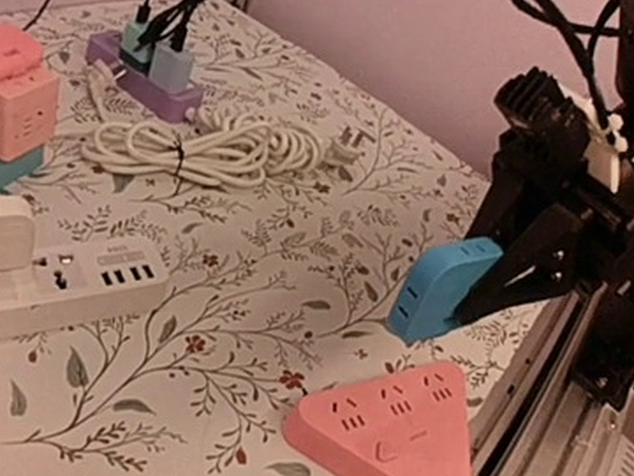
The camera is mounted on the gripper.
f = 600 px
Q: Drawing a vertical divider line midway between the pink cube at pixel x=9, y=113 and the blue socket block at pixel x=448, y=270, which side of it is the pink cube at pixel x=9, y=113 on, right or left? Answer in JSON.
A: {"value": "left"}
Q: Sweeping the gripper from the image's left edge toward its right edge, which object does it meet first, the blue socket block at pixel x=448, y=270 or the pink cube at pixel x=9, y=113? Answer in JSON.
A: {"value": "the pink cube"}
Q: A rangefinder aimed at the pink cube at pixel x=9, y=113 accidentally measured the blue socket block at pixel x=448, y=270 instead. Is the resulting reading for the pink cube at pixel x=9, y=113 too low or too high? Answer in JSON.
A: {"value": "too low"}
